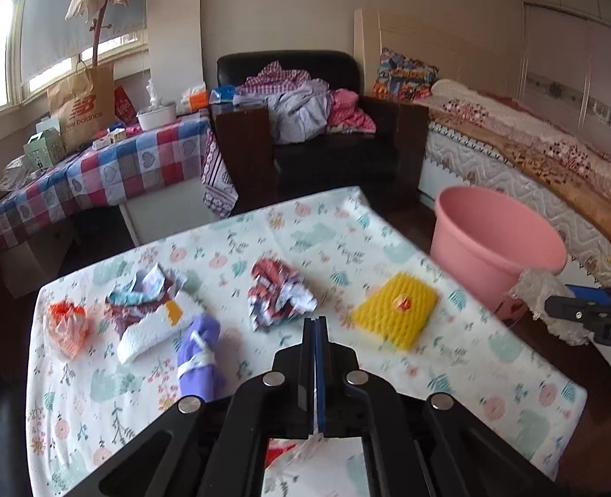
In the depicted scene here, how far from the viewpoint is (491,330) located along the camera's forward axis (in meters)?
0.209

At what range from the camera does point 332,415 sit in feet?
0.218

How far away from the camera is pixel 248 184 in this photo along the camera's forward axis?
925 mm

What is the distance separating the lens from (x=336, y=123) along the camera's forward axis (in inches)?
43.37

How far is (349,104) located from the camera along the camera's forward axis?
110.7cm

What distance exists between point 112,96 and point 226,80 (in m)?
0.577

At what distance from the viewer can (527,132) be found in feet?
2.702

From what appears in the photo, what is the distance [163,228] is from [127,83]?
0.961 metres

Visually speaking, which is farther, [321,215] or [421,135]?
[421,135]

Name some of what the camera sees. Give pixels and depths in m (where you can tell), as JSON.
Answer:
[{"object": "black armchair", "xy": [331, 144], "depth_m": 1.028}, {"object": "bed", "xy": [537, 171], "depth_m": 0.651}, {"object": "checked side table", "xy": [111, 171], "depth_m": 0.716}, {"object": "pink bin", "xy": [493, 245]}, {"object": "crumpled paper wad", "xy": [280, 298], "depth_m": 0.234}, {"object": "yellow foam net", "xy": [394, 309]}]

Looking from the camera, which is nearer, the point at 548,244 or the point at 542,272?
the point at 542,272

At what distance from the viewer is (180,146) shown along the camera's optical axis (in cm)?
79.6

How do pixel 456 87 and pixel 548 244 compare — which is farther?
pixel 456 87

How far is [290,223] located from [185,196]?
71.6cm

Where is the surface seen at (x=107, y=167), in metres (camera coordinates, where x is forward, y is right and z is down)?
(0.703, -0.667, -0.277)

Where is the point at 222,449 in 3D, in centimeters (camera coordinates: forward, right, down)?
(4.7, -1.9, 4.5)

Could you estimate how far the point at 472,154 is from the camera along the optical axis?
2.983ft

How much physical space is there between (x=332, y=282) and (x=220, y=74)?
131.6 cm
